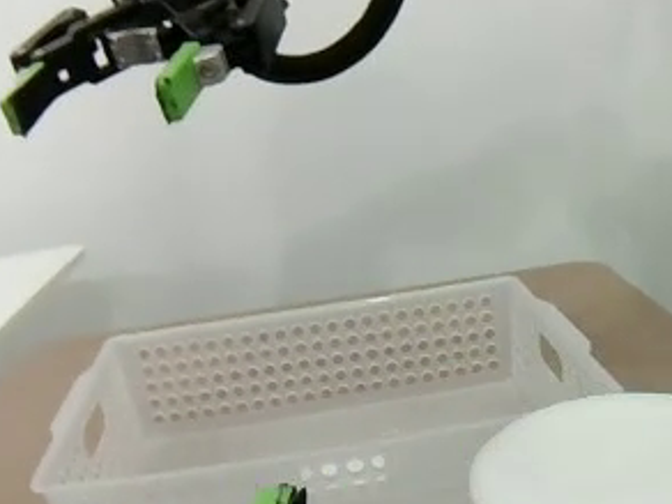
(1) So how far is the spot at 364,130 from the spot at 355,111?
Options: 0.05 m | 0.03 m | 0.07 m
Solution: 0.03 m
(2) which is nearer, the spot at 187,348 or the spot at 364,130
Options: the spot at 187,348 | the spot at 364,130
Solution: the spot at 187,348
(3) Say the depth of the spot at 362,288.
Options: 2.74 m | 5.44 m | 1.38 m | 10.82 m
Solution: 1.38 m
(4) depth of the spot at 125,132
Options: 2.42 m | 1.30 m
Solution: 1.30 m
